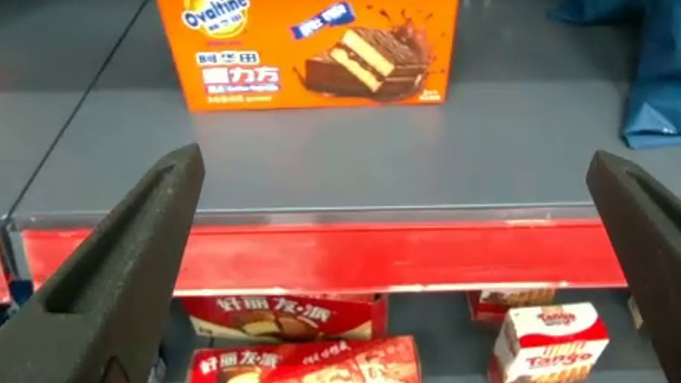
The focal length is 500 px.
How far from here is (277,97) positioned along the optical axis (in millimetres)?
351

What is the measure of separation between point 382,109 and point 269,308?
1.243ft

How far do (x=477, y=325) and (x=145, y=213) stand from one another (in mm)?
661

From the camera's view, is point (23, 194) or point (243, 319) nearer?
point (23, 194)

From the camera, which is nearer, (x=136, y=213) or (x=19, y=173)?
(x=136, y=213)

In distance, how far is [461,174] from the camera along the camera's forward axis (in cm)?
30.8

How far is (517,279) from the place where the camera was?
0.294m

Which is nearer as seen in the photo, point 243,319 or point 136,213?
point 136,213

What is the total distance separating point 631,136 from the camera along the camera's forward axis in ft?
1.066

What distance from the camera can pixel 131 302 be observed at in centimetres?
8.4

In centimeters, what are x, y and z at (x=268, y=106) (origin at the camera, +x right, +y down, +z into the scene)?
(-5.0, -6.0, 35.5)

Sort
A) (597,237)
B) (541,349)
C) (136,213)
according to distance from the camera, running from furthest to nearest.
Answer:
(541,349) > (597,237) > (136,213)

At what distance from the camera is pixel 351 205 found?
29.1 cm

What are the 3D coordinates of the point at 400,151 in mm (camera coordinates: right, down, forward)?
(39, -26, 325)

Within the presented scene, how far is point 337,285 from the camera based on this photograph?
0.980ft

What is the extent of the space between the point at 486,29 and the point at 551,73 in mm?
81

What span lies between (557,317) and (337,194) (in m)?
0.388

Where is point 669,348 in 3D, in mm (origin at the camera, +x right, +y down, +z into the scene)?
(60, 28, 89)

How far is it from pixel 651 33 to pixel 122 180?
0.363 m

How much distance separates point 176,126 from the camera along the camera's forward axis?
34.5 centimetres

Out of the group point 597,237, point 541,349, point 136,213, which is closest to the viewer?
point 136,213

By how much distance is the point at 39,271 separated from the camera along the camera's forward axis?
0.968ft

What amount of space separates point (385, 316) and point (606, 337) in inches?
10.35
